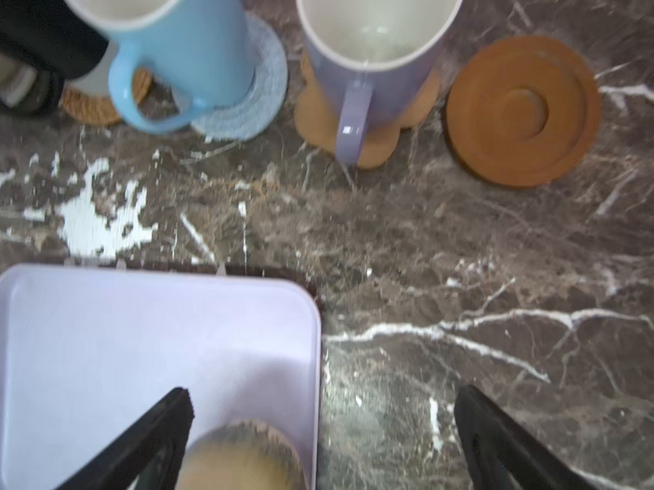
**Please report the distance between the lens and the brown disc coaster at pixel x=522, y=110.**
I'd say 21.5 cm.

**What's the as-the-crow-flies distance from the spot at x=220, y=206 to the brown disc coaster at pixel x=522, y=110?**
That's roughly 25.5 cm.

**Find the depth of the spot at x=316, y=194.**
Maybe 23.7 cm.

**Tell me the distance from the viewpoint to the spot at x=538, y=379.**
It's 22.0 cm away.

**the depth at the spot at x=119, y=344?**
The depth is 24.7 cm.

**Is the spot at x=57, y=473 more than 10 cm from where the picture was taken? Return a boolean.**
true

